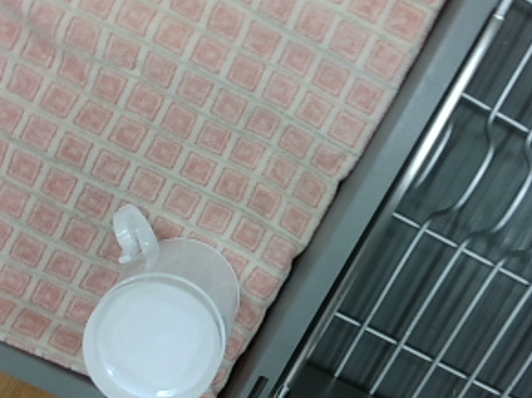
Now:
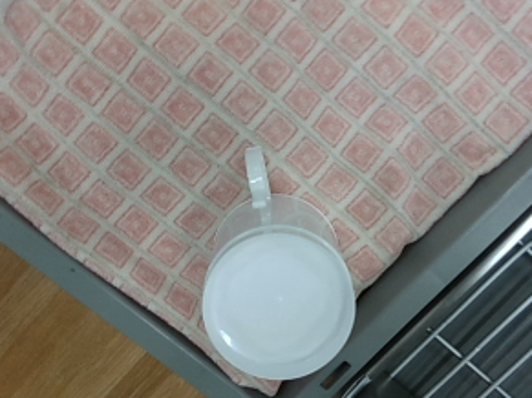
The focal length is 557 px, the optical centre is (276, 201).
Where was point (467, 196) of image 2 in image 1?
[335, 200]
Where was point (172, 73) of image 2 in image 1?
[42, 157]
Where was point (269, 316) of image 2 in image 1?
[151, 356]
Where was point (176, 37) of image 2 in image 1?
[37, 126]
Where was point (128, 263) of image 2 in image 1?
[47, 333]
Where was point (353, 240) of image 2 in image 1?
[244, 264]
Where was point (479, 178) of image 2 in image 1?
[340, 182]
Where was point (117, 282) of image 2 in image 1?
[38, 351]
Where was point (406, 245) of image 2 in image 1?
[295, 257]
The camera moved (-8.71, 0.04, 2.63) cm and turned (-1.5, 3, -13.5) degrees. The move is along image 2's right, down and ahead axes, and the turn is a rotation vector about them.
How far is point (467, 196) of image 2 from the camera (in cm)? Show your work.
Same point in image 1: (335, 200)
Lens distortion: small
With the camera's turn undone = (335, 200) rotated by (1.5, -3, 13.5) degrees = (306, 196)
Parallax in x = 306 - 467 = -161 px
Pixels from centre = 306 - 276 = 30 px
Depth = (focal length * move right - pixels from centre * move ahead) / parallax = (557 * (-8.71) - 30 * 2.63) / (-161) = (-4851.47 - 78.9) / (-161) = -4930.37 / (-161) = 30.6 cm
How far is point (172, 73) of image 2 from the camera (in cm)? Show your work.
Same point in image 1: (42, 157)
Lens distortion: small
With the camera's turn undone = (42, 157) rotated by (1.5, -3, 13.5) degrees = (25, 83)
Parallax in x = 25 - 172 = -147 px
Pixels from centre = 25 - 276 = -251 px
Depth = (focal length * move right - pixels from centre * move ahead) / parallax = (557 * (-8.71) - (-251) * 2.63) / (-147) = (-4851.47 - (-660.13)) / (-147) = -4191.34 / (-147) = 28.5 cm
